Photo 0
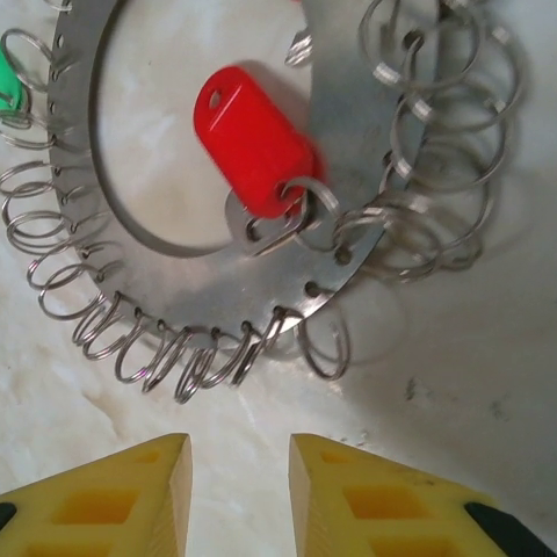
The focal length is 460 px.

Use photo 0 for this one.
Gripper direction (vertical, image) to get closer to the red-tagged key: up.
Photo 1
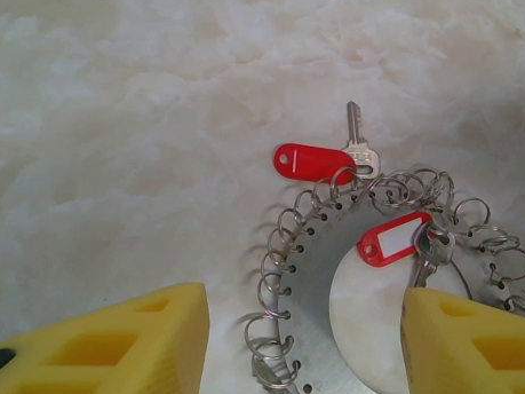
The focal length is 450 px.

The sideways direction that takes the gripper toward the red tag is right.
